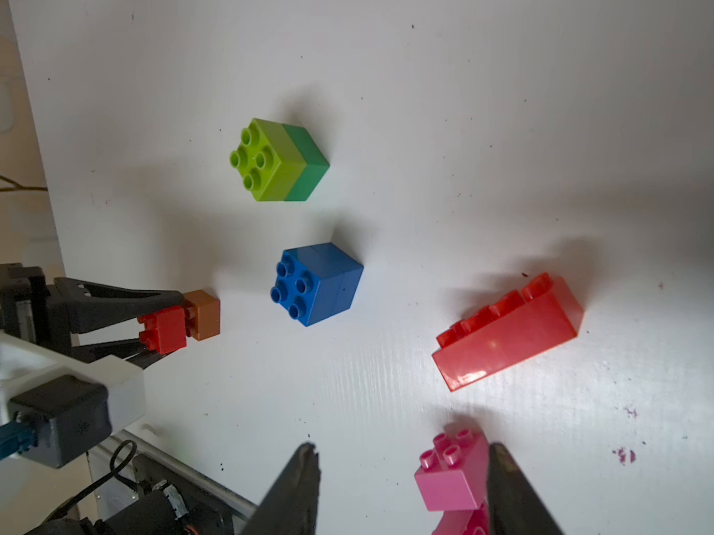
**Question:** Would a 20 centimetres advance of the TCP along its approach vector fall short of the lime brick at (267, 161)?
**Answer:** no

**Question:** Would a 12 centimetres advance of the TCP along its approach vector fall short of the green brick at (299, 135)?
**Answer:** yes

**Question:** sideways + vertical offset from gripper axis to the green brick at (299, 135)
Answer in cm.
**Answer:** left 6.6 centimetres, up 6.2 centimetres

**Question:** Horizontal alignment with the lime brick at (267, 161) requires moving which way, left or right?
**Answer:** left

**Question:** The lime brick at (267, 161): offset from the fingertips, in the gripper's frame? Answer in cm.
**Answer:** left 7.5 centimetres, up 5.3 centimetres, forward 13.3 centimetres

